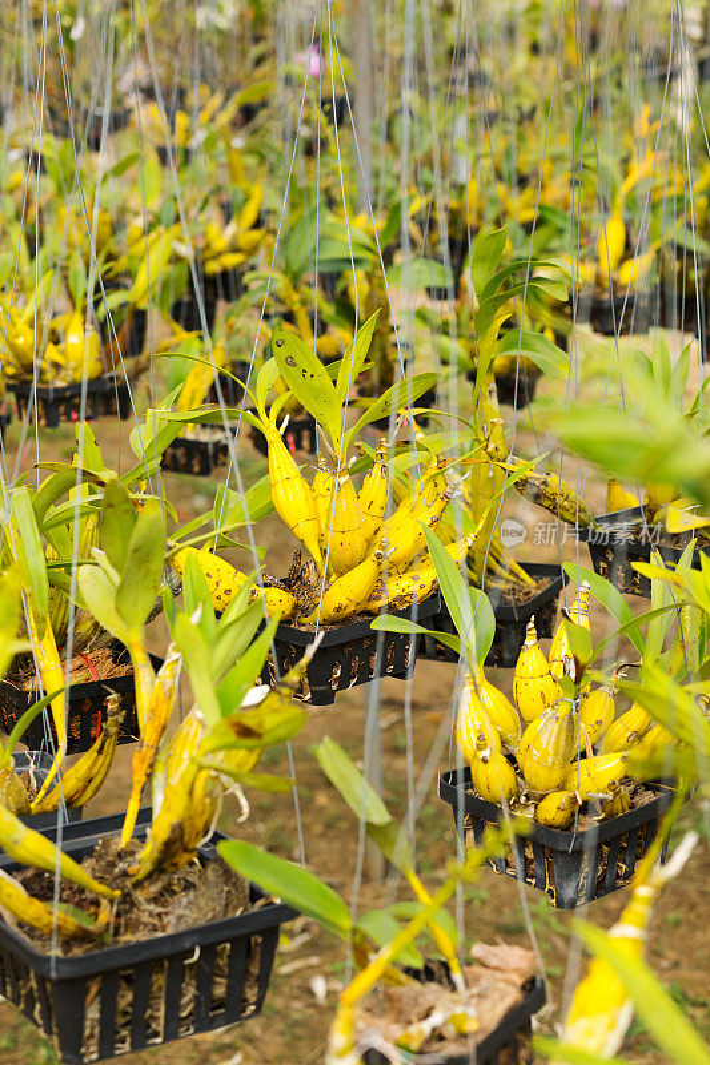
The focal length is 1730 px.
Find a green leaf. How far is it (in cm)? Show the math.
Pixel: (462, 603)
Opposite edges: (429, 529), (486, 654)
Size in pixels = sqrt((486 - 429)^2 + (654 - 529)^2) = 137 px
Real size: about 10.3 cm
Depth = focal length * real size / size in pixels = 1730 * 10.3 / 137 = 130.1 cm
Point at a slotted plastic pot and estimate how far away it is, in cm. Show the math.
Pixel: (564, 850)
Opposite edges: (454, 823), (662, 857)
Size in pixels = sqrt((662 - 454)^2 + (857 - 823)^2) = 211 px
Real size: about 15.1 cm
Depth = focal length * real size / size in pixels = 1730 * 15.1 / 211 = 123.8 cm
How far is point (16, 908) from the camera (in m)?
1.09
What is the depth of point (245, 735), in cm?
104.2
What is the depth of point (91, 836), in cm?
119.2
